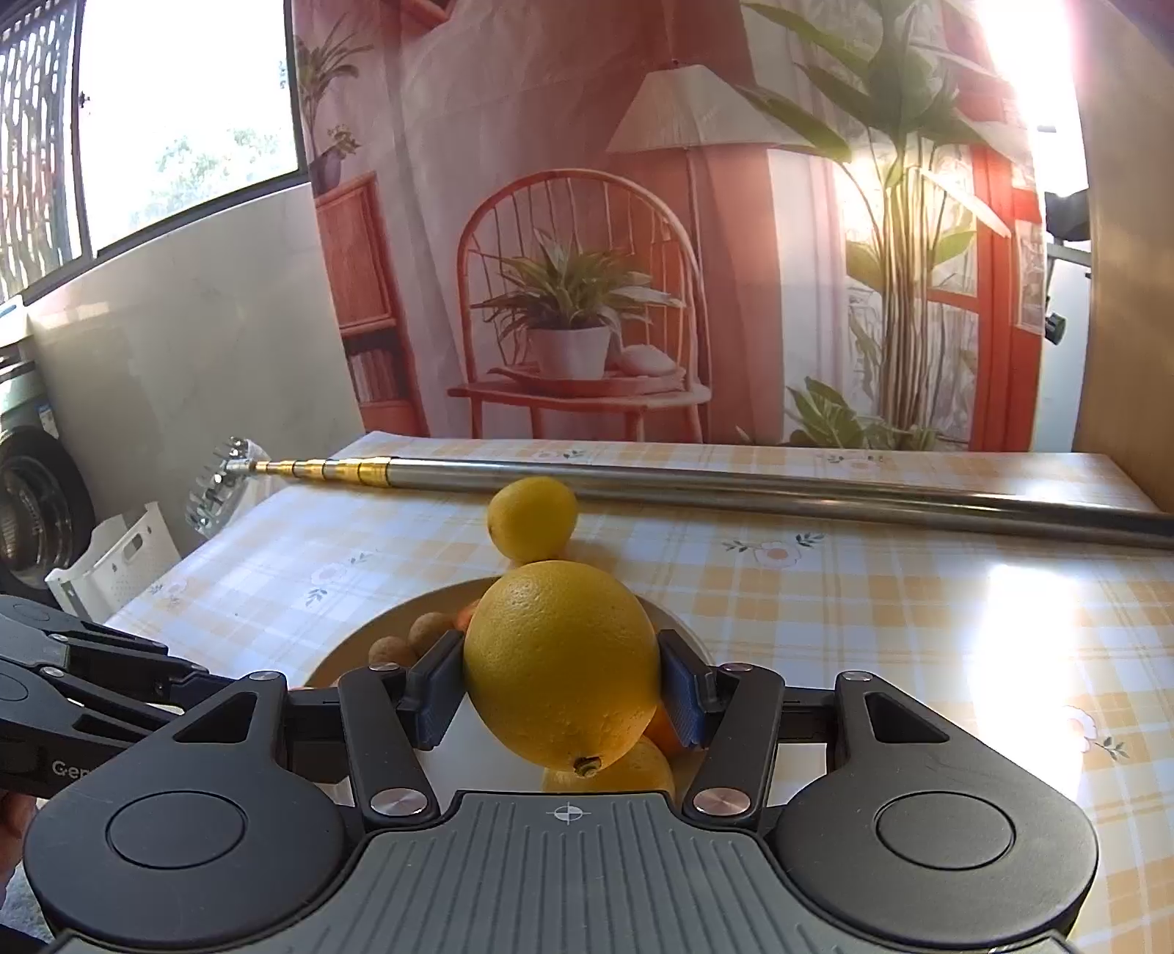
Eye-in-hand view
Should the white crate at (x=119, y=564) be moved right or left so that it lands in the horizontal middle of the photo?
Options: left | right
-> right
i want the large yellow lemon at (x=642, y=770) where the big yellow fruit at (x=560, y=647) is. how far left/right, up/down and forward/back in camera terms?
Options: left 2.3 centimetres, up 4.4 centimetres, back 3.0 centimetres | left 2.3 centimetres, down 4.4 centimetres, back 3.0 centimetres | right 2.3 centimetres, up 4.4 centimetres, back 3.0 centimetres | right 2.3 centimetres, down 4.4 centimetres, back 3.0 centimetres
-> left 2.3 centimetres, up 4.4 centimetres, back 3.0 centimetres
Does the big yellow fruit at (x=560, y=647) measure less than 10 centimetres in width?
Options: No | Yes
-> Yes
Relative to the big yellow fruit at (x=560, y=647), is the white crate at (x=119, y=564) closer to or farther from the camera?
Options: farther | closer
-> farther
